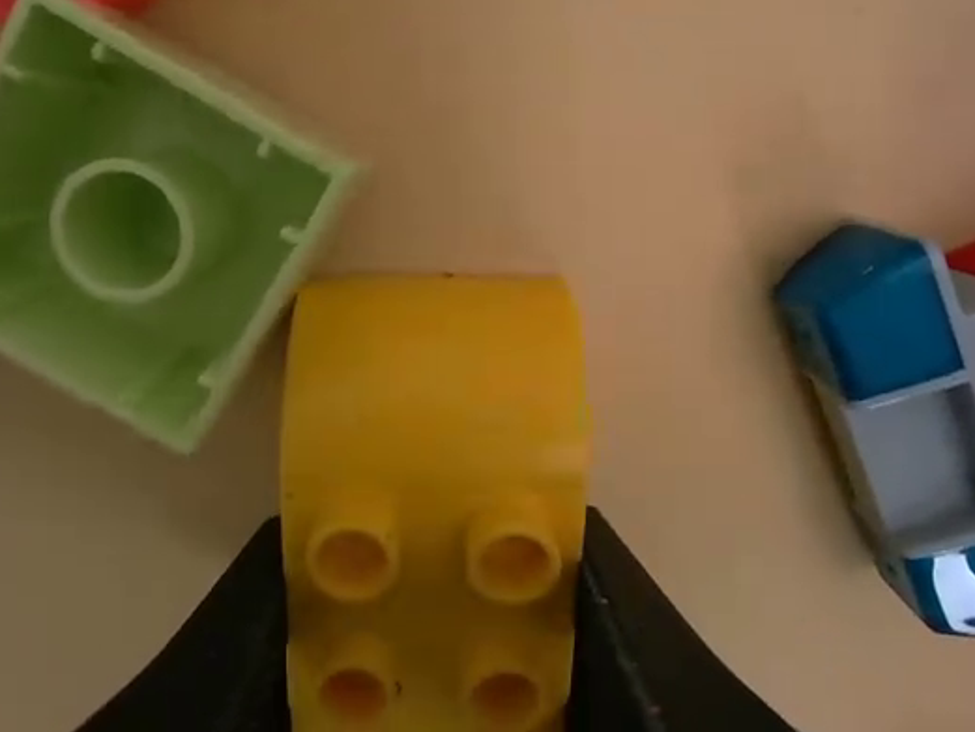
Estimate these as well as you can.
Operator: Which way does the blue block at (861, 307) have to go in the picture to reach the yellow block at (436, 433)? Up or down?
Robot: down
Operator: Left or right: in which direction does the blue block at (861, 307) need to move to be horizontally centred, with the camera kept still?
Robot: left
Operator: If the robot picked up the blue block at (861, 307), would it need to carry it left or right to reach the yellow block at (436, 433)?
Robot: left
